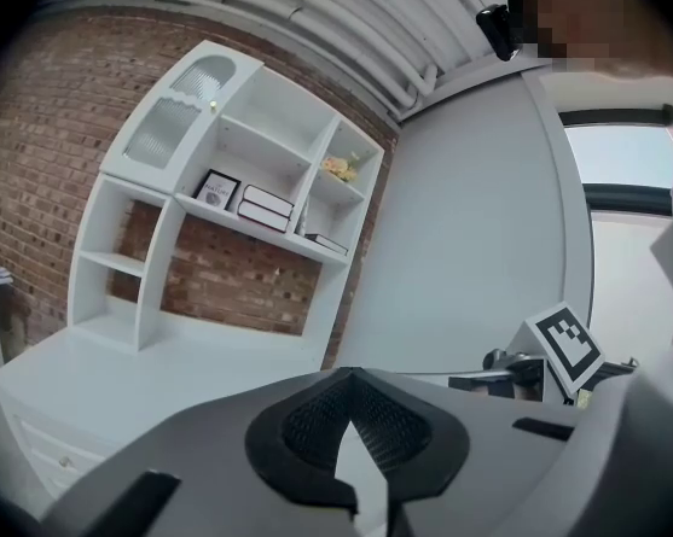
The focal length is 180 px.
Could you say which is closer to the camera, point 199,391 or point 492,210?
point 199,391

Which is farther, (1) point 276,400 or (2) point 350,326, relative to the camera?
(2) point 350,326

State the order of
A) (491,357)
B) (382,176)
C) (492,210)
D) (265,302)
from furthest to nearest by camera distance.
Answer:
1. (382,176)
2. (265,302)
3. (492,210)
4. (491,357)

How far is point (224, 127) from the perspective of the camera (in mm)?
539

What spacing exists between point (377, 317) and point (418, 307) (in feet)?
0.86

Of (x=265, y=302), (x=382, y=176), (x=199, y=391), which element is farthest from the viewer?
(x=382, y=176)

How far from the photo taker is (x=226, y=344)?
730 millimetres

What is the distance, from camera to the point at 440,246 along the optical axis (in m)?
0.82

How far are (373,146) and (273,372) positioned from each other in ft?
3.78

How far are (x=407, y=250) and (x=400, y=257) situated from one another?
5.9 centimetres

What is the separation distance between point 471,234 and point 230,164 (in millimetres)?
1150

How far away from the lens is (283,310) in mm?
975

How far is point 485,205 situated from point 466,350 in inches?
26.00

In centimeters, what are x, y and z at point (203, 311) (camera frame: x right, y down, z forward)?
(-63.8, 20.0, 76.1)

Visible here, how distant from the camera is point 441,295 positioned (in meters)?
0.75

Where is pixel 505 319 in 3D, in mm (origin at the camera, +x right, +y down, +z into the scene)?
(625, 184, 504)

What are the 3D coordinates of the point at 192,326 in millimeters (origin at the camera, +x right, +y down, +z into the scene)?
(-633, 245, 669)

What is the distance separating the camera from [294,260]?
0.99 m

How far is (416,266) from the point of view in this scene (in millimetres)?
904

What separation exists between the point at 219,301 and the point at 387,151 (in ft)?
5.07

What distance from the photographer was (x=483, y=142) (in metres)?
0.73

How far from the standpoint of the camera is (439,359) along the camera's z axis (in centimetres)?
66.3

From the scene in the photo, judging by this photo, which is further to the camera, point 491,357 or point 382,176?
point 382,176
